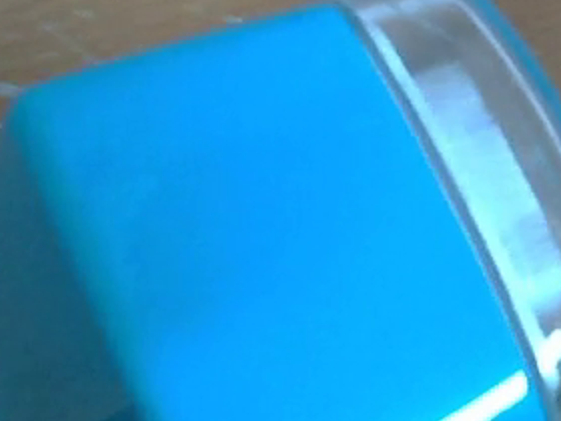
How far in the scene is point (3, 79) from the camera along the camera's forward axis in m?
0.259

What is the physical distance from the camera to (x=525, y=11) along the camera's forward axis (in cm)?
30.5

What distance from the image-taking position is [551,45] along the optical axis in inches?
11.93

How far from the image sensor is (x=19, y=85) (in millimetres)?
260

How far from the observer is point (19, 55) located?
262 millimetres

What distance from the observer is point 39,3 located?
269 millimetres
